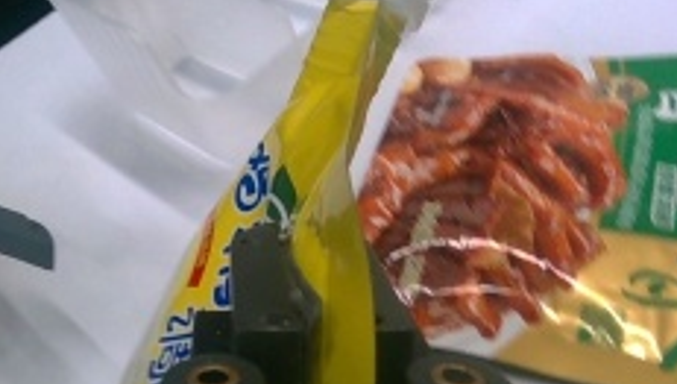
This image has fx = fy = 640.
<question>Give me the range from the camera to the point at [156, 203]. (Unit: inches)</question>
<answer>It's roughly 12.9 in from the lens.</answer>
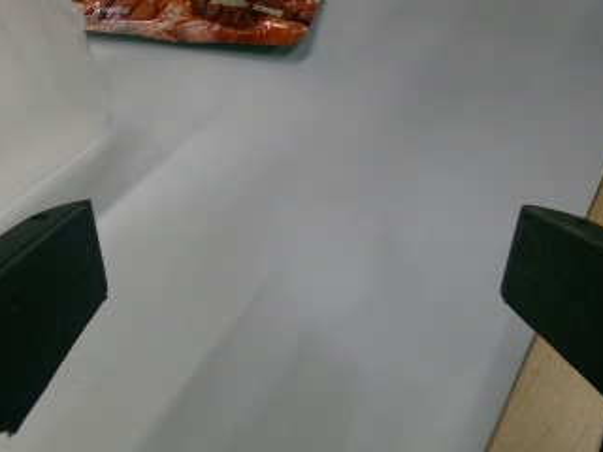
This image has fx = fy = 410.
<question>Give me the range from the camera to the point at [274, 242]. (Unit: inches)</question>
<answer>It's roughly 6.4 in from the lens.</answer>
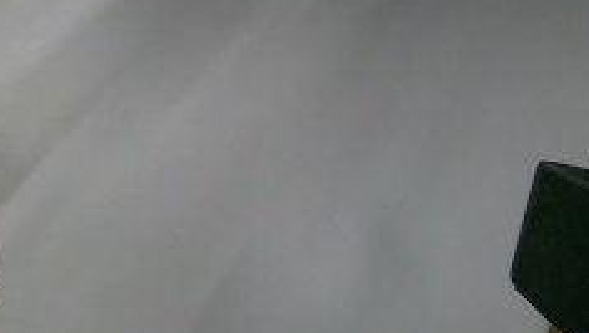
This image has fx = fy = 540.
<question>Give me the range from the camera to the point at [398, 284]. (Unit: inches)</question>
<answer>It's roughly 6.0 in from the lens.</answer>
